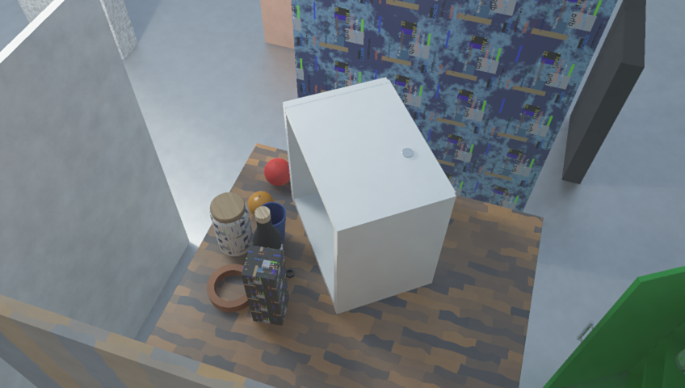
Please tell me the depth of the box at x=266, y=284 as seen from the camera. 3.7 feet.
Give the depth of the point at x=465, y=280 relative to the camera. Estimated at 4.4 feet.
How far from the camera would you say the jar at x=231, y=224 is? I'd estimate 4.1 feet.
